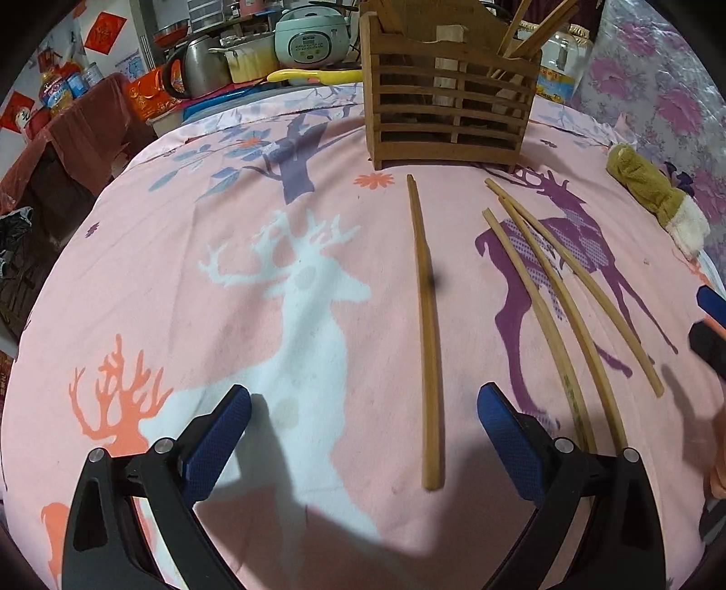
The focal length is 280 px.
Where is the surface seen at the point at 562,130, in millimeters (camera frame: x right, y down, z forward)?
(353, -319, 325)

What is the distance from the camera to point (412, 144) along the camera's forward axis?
0.20m

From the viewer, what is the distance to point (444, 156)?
0.21 meters

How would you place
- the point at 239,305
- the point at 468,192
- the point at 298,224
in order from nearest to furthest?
the point at 239,305
the point at 298,224
the point at 468,192

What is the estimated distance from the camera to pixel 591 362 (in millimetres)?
113

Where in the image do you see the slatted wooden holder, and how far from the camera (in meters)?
(447, 113), 0.177 meters

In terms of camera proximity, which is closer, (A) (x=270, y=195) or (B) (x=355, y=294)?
(B) (x=355, y=294)

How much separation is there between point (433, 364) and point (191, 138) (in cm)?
45.3

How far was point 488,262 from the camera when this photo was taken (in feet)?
0.50

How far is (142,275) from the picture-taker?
15.2cm

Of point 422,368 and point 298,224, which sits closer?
point 422,368

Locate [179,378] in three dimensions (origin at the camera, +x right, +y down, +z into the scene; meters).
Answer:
(-0.092, 0.035, 0.114)

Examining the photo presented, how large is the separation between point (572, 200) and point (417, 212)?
16.4cm

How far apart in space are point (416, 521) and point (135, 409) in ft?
0.47

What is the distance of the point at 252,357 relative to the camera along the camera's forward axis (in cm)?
12.1

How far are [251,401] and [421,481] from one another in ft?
0.26

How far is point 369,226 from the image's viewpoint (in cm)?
16.8

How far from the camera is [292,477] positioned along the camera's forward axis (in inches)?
3.67
